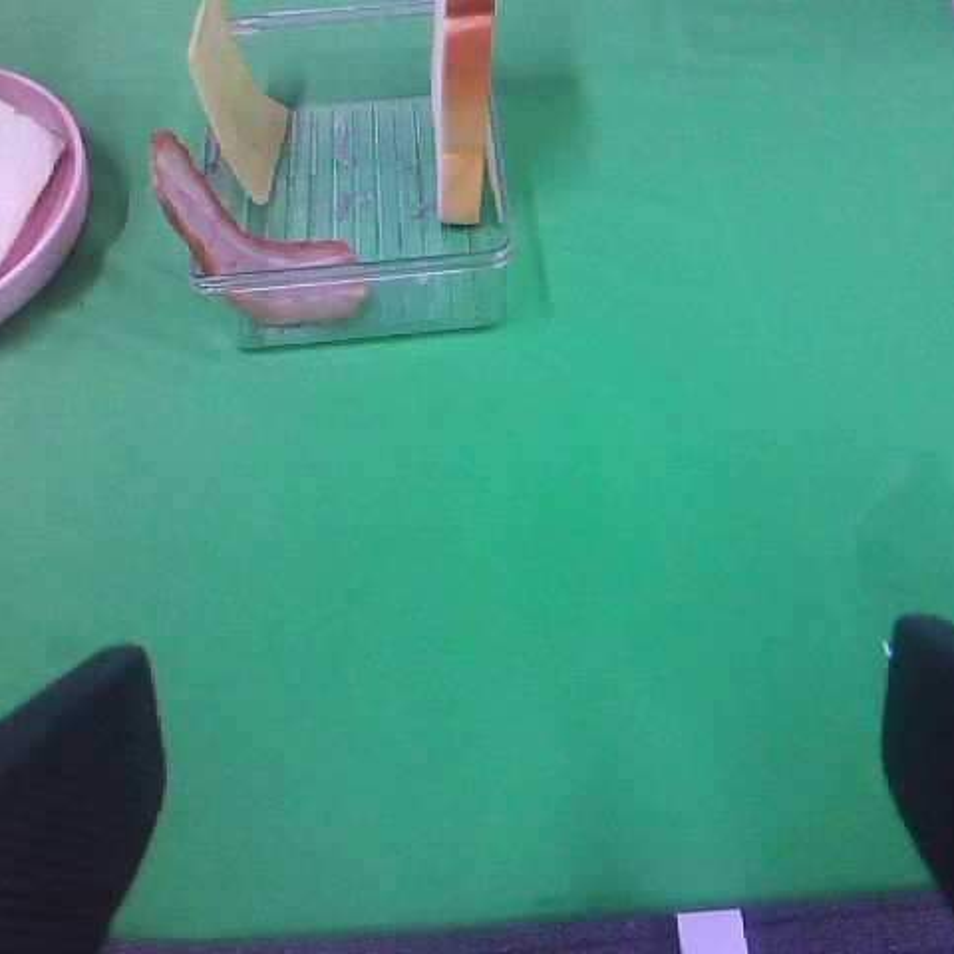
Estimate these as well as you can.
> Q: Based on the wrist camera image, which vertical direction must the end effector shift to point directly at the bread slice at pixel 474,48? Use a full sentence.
To aim directly at the bread slice at pixel 474,48, the end effector must shift, in its own camera frame, up.
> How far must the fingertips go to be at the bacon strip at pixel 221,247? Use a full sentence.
Measured at the fingertips, my distance to the bacon strip at pixel 221,247 is 0.340 metres.
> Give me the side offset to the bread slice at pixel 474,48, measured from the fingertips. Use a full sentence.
The left/right gap between the gripper fingers and the bread slice at pixel 474,48 measures 0.006 metres to the left.
